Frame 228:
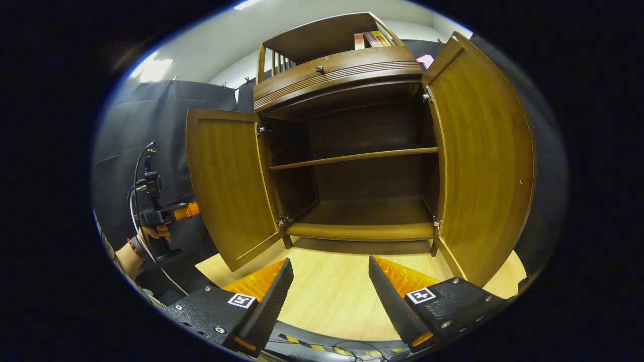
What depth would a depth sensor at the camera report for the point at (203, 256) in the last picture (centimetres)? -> 81.8 cm
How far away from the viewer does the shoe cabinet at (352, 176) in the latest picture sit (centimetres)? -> 86.4 cm
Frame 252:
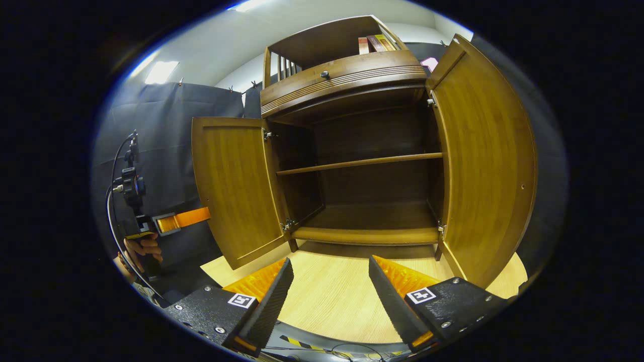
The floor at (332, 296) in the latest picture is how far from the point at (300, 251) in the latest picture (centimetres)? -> 33.9 cm
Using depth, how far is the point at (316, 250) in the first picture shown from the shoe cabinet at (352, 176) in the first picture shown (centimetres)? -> 47.3 cm
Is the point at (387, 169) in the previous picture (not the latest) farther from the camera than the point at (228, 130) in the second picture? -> yes
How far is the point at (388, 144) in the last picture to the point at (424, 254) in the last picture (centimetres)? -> 58.2 cm
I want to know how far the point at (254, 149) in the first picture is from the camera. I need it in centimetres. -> 53.4 cm
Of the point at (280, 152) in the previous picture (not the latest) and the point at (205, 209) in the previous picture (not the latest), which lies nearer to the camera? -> the point at (205, 209) in the previous picture (not the latest)
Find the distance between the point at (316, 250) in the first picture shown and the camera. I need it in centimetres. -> 63.5 cm
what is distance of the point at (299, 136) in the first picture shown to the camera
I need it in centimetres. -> 80.2 cm
